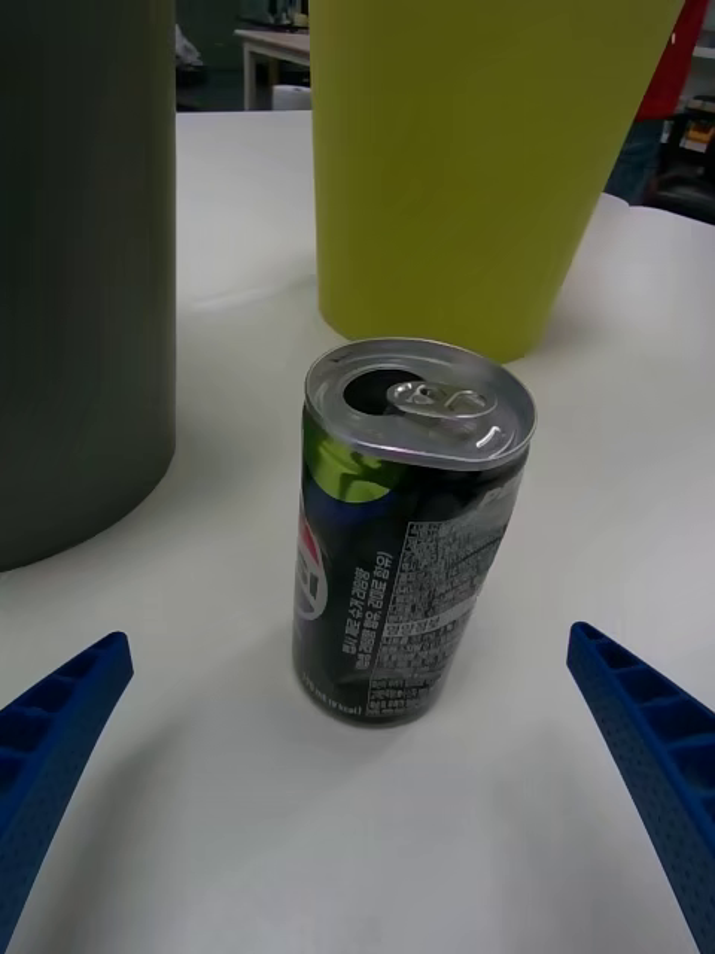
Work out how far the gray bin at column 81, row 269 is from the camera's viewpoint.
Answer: 16.4 cm
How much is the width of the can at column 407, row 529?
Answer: 4.9 cm
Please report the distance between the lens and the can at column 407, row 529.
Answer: 12.3 cm
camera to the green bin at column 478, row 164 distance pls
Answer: 27.7 cm
